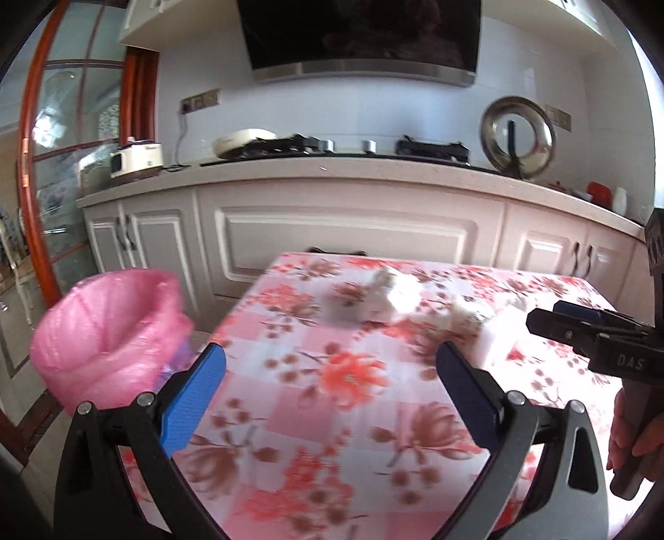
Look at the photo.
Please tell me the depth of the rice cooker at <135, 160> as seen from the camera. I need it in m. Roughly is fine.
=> 0.80m
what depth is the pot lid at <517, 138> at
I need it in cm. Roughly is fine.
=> 60cm
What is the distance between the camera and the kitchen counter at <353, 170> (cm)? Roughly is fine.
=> 46cm
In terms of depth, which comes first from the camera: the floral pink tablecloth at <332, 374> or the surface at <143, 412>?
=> The surface at <143, 412>
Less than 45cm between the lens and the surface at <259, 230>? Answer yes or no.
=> No
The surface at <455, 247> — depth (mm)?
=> 512mm
